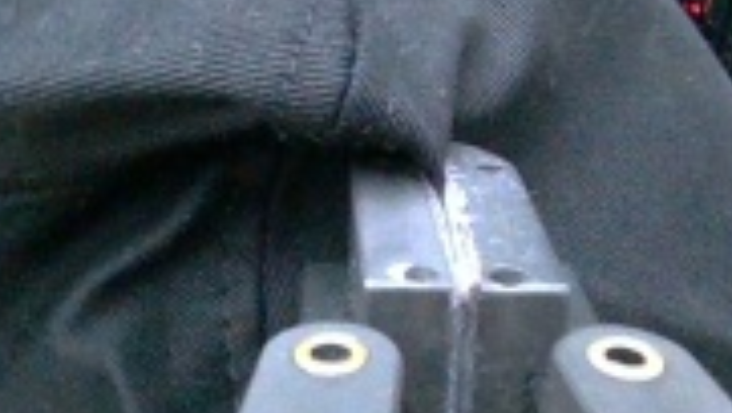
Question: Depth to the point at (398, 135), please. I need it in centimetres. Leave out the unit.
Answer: 10.7

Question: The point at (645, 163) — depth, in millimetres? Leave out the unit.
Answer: 156

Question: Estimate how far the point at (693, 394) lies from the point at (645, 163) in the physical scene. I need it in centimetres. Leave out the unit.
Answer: 9.3

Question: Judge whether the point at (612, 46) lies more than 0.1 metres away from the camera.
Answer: yes

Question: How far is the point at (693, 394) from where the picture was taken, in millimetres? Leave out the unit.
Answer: 69

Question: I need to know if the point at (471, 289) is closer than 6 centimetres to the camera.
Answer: no

